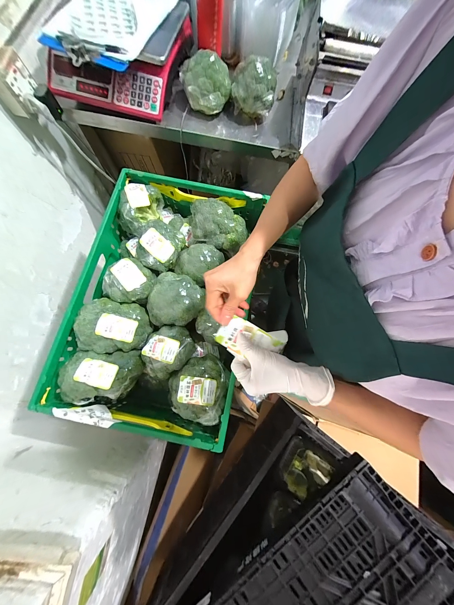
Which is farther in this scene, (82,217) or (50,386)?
(82,217)

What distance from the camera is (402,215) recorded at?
7.31 inches

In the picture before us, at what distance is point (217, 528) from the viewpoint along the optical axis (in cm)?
44.9

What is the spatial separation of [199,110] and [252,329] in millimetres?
622

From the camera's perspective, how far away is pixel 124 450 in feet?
1.806

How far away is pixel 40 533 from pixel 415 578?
1.985 feet

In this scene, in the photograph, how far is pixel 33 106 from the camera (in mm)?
479

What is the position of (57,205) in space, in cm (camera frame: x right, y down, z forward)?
(-52.0, -29.7, 64.9)

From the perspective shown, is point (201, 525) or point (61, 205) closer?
point (201, 525)

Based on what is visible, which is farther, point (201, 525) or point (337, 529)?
point (201, 525)

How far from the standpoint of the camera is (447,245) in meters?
0.155

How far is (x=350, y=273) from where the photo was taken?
21.4 centimetres

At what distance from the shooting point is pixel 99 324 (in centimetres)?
45.1

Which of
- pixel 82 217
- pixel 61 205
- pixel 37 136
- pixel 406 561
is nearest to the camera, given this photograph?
pixel 406 561

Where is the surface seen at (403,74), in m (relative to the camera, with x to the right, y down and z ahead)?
(0.145, -0.188, 0.175)

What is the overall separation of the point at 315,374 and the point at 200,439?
0.263 m

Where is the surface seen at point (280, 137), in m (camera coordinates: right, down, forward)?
(0.149, -0.456, 0.588)

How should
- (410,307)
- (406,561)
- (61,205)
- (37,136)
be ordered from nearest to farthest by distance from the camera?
(410,307) → (406,561) → (37,136) → (61,205)

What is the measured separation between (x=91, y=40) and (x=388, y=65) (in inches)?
24.84

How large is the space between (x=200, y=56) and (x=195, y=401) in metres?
0.770

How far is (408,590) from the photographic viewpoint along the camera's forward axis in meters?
0.357

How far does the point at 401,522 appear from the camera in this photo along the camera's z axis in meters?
0.387

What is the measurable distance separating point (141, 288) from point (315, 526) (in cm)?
58.9
